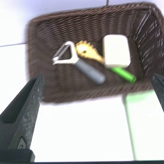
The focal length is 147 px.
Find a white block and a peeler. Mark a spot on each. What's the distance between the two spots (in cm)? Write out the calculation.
White block: pixel (116, 50), depth ≈ 36.5 cm
Peeler: pixel (77, 62), depth ≈ 38.6 cm
Difference across the image ≈ 10.2 cm
Depth difference = 38.6 - 36.5 = 2.1 cm
Total distance = √(difference across the image² + depth difference²) = √(10.2² + 2.1²) = 10.4 cm
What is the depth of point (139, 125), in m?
0.356
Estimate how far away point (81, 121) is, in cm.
37.0
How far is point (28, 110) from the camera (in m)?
0.085
